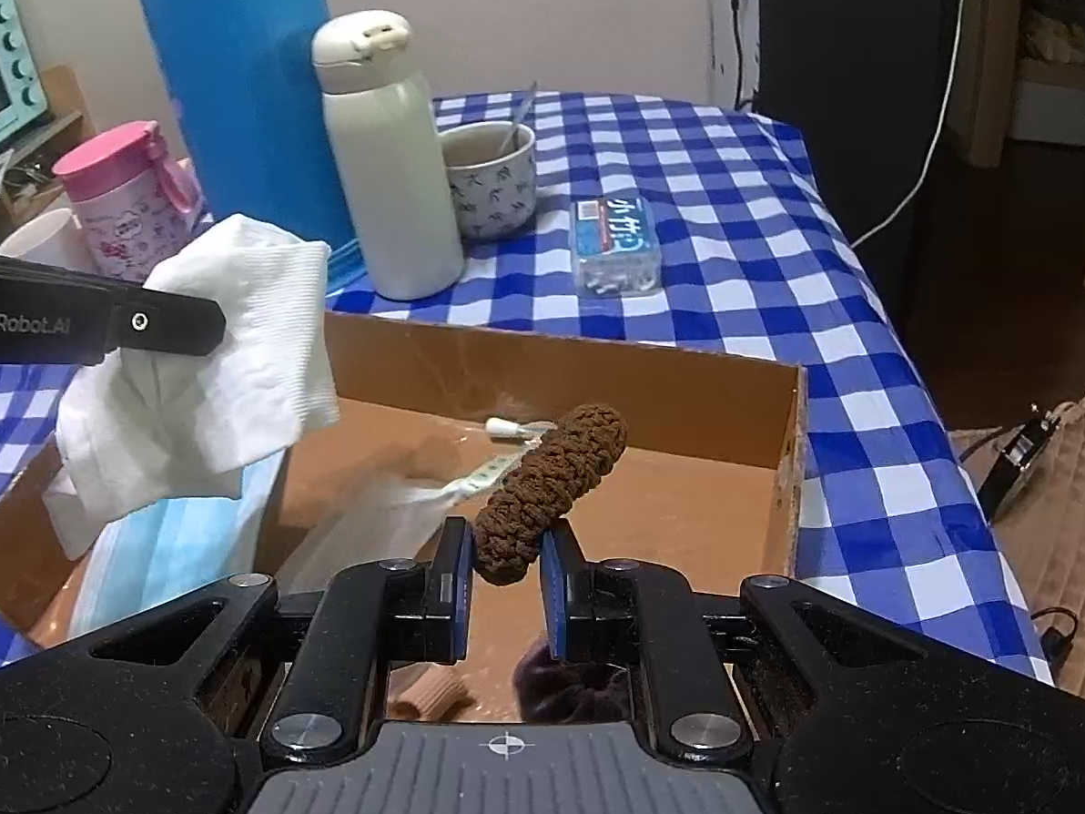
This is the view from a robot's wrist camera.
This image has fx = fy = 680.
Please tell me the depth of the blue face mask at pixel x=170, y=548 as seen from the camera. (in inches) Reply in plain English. The distance between the lens and the blue face mask at pixel x=170, y=548 is 12.0 in.
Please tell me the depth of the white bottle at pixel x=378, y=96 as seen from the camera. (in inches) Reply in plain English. The distance between the lens and the white bottle at pixel x=378, y=96 is 14.5 in.
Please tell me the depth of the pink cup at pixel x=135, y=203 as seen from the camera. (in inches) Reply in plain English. The distance between the lens and the pink cup at pixel x=135, y=203 is 18.3 in.
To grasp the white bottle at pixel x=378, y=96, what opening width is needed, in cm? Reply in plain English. The white bottle at pixel x=378, y=96 is approximately 6.6 cm in width.
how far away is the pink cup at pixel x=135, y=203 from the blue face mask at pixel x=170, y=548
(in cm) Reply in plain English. The actual distance between the blue face mask at pixel x=170, y=548 and the pink cup at pixel x=135, y=203 is close to 29.8 cm.
